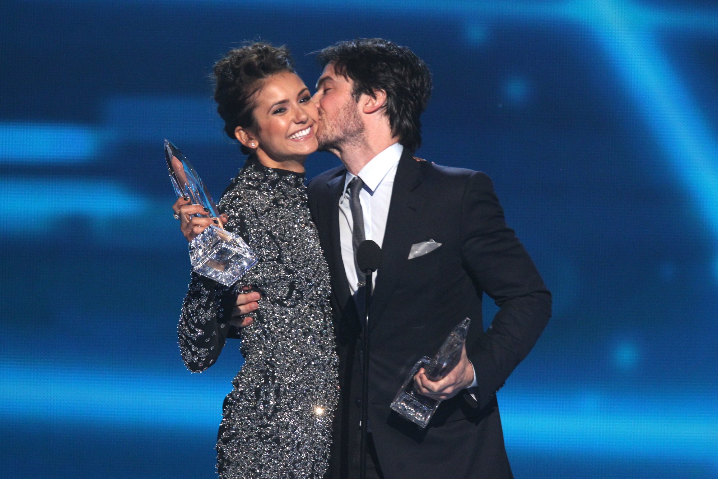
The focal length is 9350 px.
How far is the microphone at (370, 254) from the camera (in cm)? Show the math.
Edges: (366, 239), (365, 272)
Physical size across the line of sight ≈ 7.2 cm
Size in the image = √((366 - 365)² + (272 - 239)²) = 33 px
Distance = focal length × physical size / size in the image = 9350 × 7.2 / 33 = 2040.0 cm
